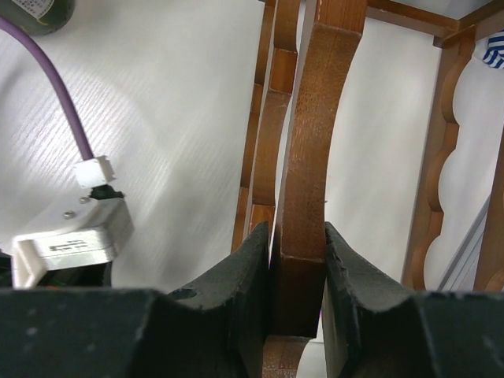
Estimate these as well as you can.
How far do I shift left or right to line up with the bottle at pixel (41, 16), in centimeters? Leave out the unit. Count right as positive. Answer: -20.8
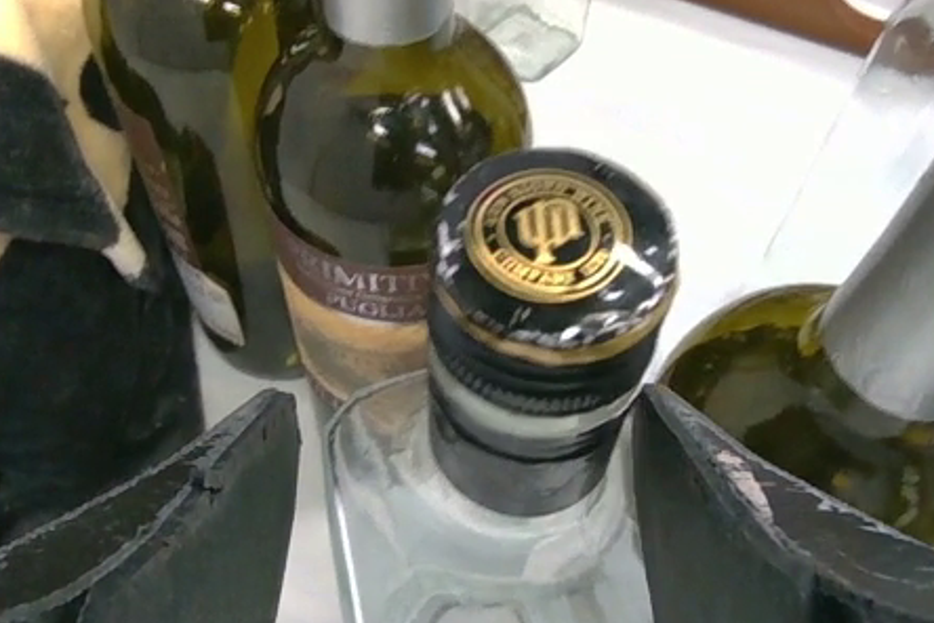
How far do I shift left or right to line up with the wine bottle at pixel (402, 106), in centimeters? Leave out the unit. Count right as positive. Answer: -1.4
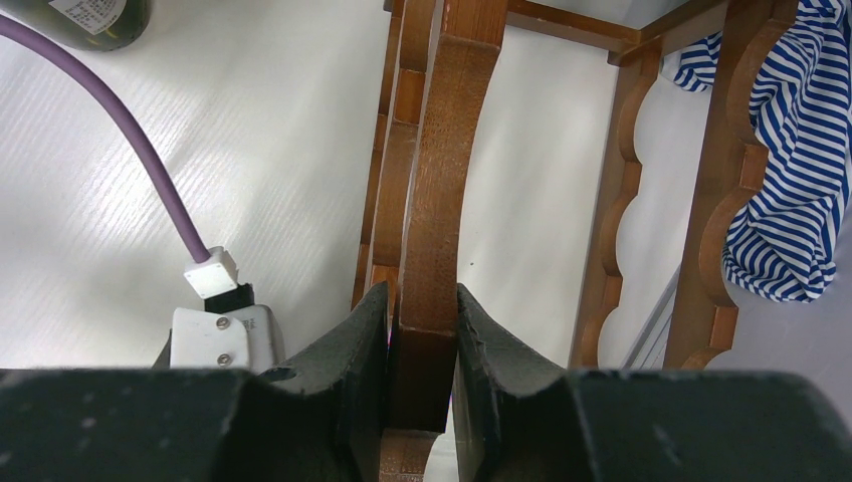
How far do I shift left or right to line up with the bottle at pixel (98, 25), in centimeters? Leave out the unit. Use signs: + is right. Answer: -19.9
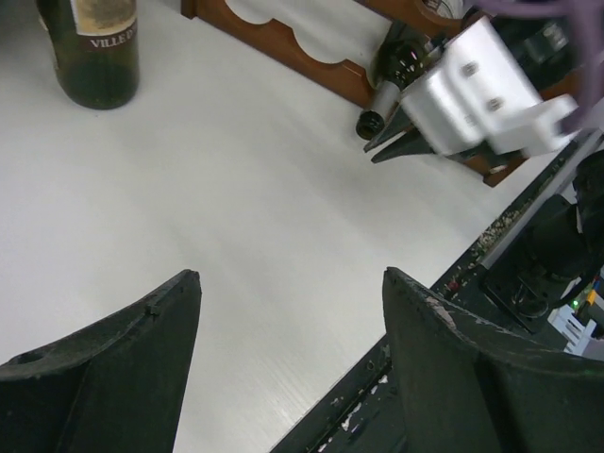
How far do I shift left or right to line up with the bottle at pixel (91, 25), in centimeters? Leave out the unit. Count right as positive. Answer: -15.3
